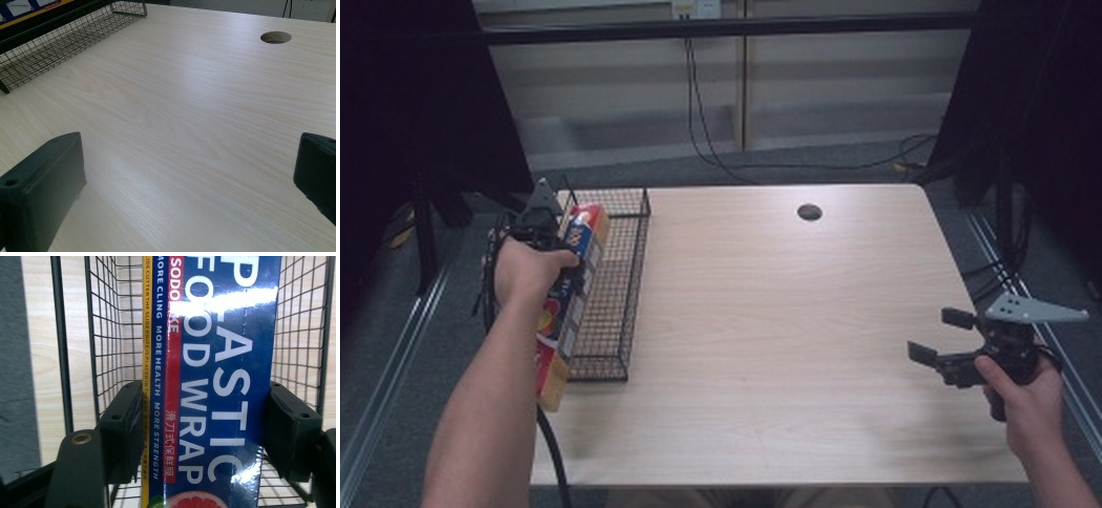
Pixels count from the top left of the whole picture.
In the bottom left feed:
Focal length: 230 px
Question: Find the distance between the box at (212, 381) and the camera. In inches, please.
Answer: 3.3 in

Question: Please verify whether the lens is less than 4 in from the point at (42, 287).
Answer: no

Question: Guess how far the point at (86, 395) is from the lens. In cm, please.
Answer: 22.6 cm

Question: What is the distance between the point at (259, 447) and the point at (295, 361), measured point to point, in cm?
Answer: 17.2 cm

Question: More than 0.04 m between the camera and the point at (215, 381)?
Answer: yes

